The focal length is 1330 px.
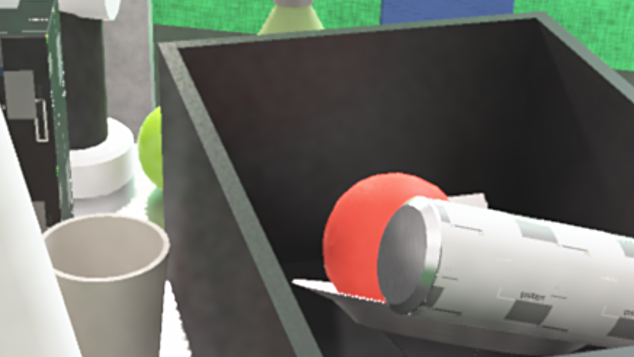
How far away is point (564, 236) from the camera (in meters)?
0.607

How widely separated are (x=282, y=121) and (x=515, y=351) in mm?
262

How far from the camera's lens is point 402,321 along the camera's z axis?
673 millimetres

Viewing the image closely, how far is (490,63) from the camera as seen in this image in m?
0.893

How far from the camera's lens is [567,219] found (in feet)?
2.846

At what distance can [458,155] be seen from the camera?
3.016 feet

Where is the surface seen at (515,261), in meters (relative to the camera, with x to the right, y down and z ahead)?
(0.087, 0.036, 0.585)

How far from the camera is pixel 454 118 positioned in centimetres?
90.5

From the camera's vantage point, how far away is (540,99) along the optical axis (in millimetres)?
892

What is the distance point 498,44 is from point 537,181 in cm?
9.7

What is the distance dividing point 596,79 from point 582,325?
0.243 metres

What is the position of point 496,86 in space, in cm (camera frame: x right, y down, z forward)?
(12.0, -6.1, 90.2)

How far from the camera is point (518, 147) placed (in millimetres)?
930

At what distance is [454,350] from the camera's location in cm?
83.6

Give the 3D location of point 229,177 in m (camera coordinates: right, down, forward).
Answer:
(-0.045, -0.001, 0.675)
